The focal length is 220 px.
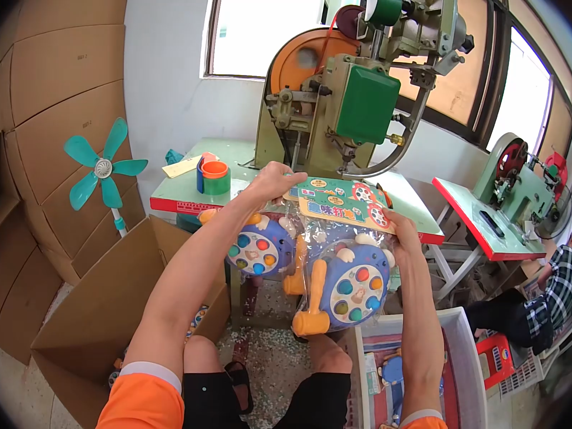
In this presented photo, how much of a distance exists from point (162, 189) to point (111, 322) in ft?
1.82

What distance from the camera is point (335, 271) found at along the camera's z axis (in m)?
0.35

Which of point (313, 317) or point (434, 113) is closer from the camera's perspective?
point (313, 317)

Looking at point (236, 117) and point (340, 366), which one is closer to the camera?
point (340, 366)

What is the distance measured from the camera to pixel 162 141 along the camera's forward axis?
1.11 m

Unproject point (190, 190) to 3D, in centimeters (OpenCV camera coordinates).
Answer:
(-29.0, -7.3, 62.0)

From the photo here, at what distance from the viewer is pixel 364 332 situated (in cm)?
78.3

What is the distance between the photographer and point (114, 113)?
88.4 centimetres

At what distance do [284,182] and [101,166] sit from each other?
75.6cm

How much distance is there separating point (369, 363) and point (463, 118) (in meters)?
1.47

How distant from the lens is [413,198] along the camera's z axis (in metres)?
0.78

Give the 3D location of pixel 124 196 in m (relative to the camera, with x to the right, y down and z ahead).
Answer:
(-0.959, -0.111, 1.047)

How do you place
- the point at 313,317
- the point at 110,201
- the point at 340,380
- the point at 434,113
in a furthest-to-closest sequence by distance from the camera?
1. the point at 434,113
2. the point at 110,201
3. the point at 340,380
4. the point at 313,317

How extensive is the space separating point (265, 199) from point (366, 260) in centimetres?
20.6

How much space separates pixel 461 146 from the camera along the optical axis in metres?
0.95

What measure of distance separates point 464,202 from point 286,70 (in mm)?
919

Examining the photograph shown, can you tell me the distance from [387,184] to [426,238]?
279 millimetres

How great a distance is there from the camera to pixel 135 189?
119.1 centimetres

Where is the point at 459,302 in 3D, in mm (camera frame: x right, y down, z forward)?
(1207, 604, 1082)

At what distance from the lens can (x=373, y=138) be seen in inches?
13.81

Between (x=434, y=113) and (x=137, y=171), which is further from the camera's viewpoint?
(x=434, y=113)

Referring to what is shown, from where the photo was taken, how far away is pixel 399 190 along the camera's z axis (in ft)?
2.62

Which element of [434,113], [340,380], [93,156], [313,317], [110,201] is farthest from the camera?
[434,113]
